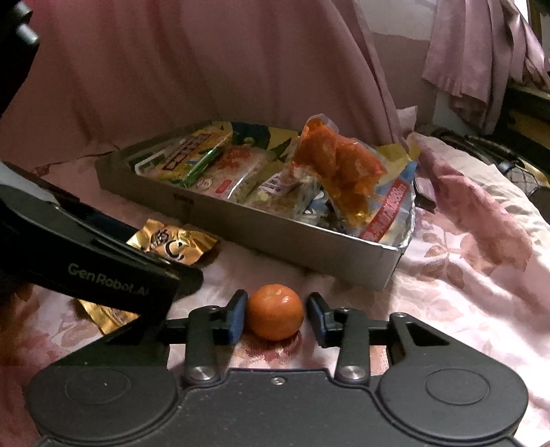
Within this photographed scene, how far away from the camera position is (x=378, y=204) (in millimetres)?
181

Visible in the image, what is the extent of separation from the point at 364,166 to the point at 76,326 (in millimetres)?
229

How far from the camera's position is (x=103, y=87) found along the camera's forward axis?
332 mm

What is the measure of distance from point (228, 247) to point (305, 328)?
0.285 ft

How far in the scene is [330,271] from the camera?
170 millimetres

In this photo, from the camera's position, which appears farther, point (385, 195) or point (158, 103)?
point (158, 103)

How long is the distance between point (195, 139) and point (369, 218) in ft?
0.67

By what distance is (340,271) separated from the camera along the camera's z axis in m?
0.17

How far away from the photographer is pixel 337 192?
0.18 metres

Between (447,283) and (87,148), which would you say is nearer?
(447,283)

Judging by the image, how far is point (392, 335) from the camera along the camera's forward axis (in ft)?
0.27

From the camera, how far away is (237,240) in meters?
0.20

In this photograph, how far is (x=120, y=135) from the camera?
15.49 inches

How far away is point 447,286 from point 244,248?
16.9cm

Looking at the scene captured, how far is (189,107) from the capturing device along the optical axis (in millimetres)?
419

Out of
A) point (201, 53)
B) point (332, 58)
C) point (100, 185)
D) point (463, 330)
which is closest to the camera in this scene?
point (463, 330)

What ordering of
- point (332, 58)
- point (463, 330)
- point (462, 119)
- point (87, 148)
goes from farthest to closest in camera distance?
point (462, 119)
point (87, 148)
point (332, 58)
point (463, 330)

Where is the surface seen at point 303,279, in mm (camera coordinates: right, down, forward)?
(18, 30, 180)

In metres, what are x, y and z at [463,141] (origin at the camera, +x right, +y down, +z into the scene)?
(0.360, -0.185, 0.376)

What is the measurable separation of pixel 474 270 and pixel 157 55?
0.56 meters

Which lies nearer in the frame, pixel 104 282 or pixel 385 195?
pixel 104 282

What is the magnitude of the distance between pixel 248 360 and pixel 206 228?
0.386 ft

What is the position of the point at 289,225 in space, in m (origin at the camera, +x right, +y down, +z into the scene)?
(0.008, -0.008, 0.165)
